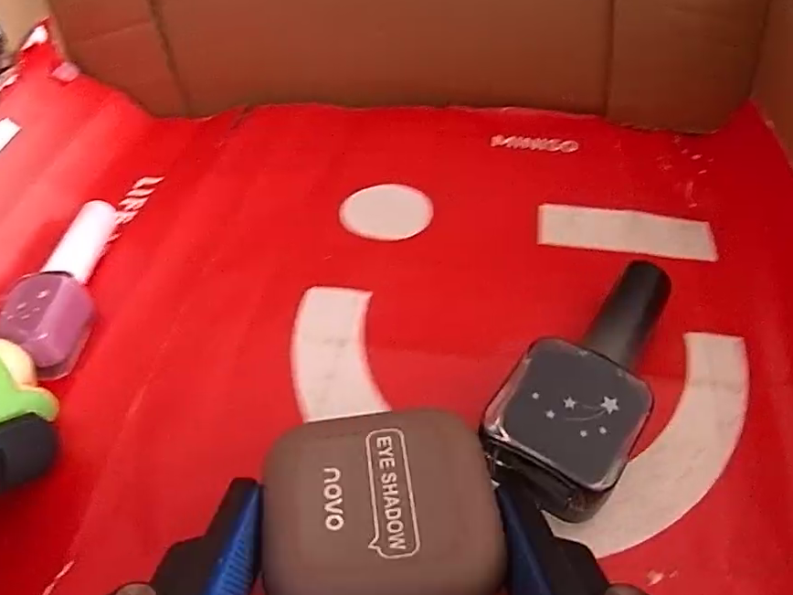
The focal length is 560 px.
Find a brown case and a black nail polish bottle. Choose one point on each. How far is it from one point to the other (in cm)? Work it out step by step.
Brown case: pixel (383, 525), depth ≈ 10.2 cm
Black nail polish bottle: pixel (565, 423), depth ≈ 11.8 cm
Gap in the image plane ≈ 4.4 cm
Depth gap = 11.8 - 10.2 = 1.6 cm
Distance = √(gap in the image plane² + depth gap²) = √(4.4² + 1.6²) = 4.7 cm
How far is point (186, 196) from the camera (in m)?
0.217
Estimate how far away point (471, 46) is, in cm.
20.9
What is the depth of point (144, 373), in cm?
16.2
